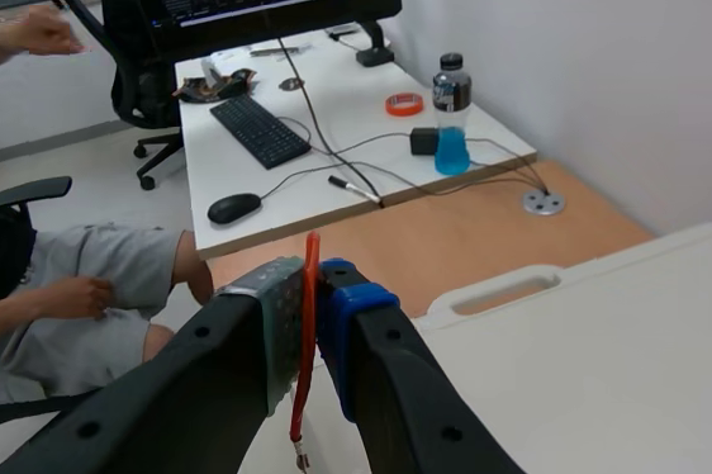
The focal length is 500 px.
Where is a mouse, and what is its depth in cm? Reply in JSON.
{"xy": [233, 208], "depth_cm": 93.7}
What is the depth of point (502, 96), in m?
1.08
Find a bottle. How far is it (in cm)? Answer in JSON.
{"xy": [452, 81], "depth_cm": 84.6}
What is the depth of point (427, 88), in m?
1.33
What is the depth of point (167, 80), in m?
2.16
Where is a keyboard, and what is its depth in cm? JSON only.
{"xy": [256, 128], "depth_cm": 119.1}
